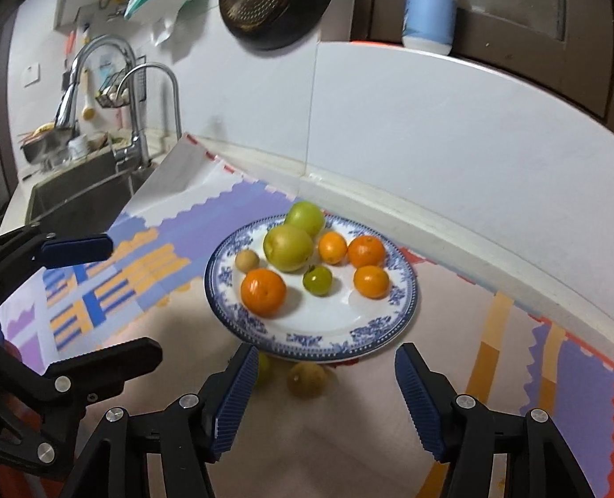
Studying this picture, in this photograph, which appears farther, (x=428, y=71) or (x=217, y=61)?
(x=217, y=61)

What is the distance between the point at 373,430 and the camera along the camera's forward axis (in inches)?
6.25

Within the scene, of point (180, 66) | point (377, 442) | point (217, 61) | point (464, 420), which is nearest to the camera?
point (464, 420)

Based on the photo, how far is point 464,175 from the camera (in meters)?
0.256

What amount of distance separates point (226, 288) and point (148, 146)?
2.311 ft

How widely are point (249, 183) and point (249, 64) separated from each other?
211 millimetres

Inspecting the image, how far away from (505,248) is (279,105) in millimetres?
367

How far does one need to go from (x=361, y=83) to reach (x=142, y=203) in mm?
392

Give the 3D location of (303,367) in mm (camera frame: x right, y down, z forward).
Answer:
(-3, 83, 178)

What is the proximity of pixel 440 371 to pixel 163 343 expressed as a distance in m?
0.246

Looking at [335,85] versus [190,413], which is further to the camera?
[335,85]

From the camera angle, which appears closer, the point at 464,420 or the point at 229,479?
the point at 464,420

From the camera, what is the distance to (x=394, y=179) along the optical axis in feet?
1.043

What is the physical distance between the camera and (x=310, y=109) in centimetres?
34.6

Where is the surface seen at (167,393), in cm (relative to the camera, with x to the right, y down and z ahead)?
(-11.2, 10.9, 17.1)

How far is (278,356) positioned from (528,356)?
259 mm

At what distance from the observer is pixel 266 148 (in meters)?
0.435

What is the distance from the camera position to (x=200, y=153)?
0.452 meters

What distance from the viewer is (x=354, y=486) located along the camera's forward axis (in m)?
0.124

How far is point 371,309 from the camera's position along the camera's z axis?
246mm

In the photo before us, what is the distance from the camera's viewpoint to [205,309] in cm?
24.2

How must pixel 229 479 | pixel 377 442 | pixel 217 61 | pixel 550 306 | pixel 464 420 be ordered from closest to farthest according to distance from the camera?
1. pixel 464 420
2. pixel 229 479
3. pixel 377 442
4. pixel 550 306
5. pixel 217 61

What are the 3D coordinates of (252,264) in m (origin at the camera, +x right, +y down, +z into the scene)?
(-0.055, 0.015, 0.273)
